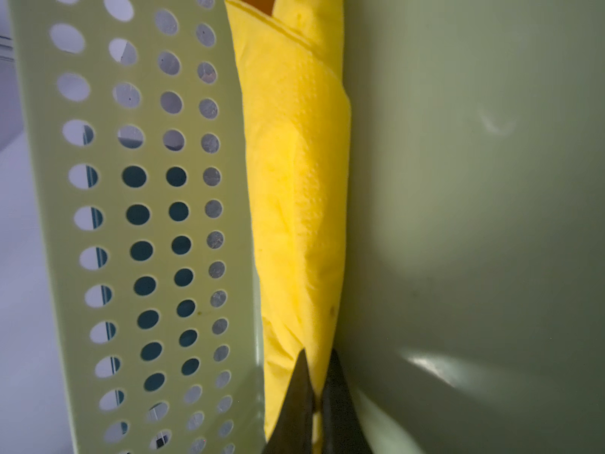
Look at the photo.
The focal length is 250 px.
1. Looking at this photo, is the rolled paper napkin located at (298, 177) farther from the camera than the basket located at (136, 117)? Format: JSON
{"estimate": false}
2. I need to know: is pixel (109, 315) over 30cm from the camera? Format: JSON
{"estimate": false}
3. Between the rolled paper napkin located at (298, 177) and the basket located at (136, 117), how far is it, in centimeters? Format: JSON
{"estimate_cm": 8.4}
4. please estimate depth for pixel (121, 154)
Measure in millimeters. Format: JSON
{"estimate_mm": 107}
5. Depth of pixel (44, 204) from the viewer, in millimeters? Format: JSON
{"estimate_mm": 97}
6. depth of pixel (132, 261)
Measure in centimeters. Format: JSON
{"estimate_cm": 11.5}
